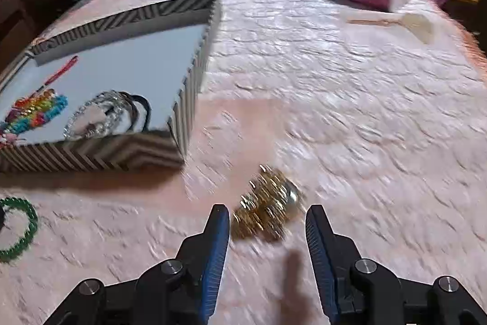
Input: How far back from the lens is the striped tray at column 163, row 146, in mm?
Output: 157 millimeters.
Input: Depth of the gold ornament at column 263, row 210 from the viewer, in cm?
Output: 14.2 centimeters.
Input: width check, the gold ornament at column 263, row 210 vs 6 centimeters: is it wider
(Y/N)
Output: N.
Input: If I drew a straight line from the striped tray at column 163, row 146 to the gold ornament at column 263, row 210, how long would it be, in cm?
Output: 6.9 centimeters.
